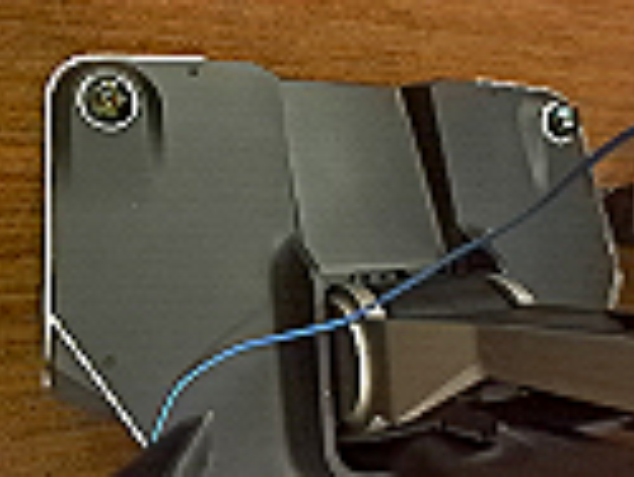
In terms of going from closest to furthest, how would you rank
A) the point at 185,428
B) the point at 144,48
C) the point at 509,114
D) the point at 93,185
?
the point at 185,428
the point at 93,185
the point at 144,48
the point at 509,114

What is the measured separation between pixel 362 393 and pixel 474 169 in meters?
0.326

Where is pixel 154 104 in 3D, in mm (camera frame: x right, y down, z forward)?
(-159, -132, 436)

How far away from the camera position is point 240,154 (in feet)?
1.502

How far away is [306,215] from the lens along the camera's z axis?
0.501 meters

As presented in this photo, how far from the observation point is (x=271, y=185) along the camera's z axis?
46.2 centimetres

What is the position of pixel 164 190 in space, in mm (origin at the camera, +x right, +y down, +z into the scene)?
(-144, -46, 422)

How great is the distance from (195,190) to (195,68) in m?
0.132

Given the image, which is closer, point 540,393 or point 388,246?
point 540,393

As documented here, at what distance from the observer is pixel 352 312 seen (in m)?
0.380

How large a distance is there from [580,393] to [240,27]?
1.741 feet

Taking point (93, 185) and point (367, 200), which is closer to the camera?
point (93, 185)

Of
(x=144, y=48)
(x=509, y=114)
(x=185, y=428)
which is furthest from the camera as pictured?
(x=509, y=114)

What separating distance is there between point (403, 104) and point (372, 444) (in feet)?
1.338

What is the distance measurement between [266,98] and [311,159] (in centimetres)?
8.8

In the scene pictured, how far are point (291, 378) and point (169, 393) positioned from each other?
107 millimetres

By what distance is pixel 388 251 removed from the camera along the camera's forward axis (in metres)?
0.526

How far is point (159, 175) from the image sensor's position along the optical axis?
0.423 m

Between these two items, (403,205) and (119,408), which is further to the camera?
(403,205)

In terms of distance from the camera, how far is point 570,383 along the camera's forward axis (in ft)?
0.825

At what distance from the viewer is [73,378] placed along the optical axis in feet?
1.229

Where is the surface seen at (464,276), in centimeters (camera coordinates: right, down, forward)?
(13.8, 3.6, 45.2)

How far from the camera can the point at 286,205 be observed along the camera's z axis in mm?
462
